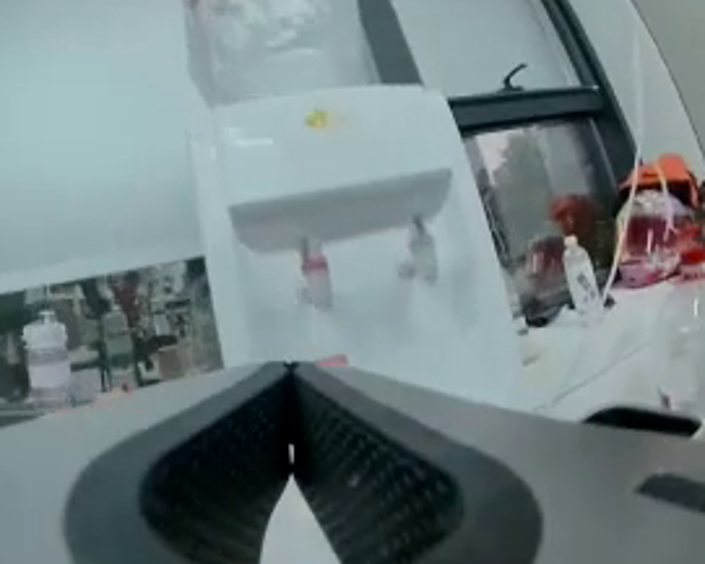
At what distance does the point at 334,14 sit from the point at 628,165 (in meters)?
1.406

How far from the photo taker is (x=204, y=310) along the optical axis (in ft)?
3.240

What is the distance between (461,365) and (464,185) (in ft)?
0.636

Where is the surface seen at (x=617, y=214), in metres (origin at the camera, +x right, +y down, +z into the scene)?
(0.905, -0.183, 1.237)

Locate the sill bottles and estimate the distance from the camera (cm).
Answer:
(42,354), 63.2 cm

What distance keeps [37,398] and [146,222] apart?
505 mm

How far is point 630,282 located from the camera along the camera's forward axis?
114.4cm

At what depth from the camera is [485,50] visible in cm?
123.2

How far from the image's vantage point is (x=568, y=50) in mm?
1321

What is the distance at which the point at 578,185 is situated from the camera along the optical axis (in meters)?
1.421

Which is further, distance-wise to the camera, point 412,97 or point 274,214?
point 412,97

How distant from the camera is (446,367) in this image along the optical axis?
0.435 metres

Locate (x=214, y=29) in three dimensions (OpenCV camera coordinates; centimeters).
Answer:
(-16.7, -31.1, 39.7)

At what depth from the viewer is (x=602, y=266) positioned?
4.235 feet

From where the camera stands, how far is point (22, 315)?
33.18 inches

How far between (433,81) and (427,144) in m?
0.920

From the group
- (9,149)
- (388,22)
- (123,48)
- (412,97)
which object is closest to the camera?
(412,97)

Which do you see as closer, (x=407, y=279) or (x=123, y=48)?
(x=407, y=279)
